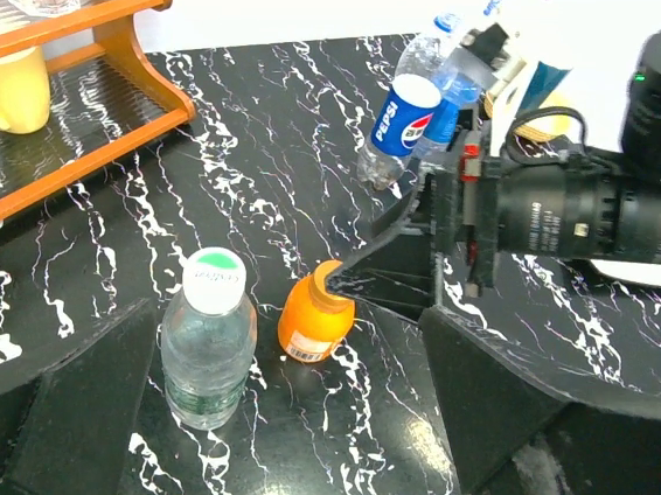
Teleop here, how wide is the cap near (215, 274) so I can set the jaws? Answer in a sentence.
The cap near (215, 274) is approximately 31 mm in width.
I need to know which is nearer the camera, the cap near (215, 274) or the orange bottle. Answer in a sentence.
The nearer to the camera, of the cap near (215, 274) and the orange bottle, is the cap.
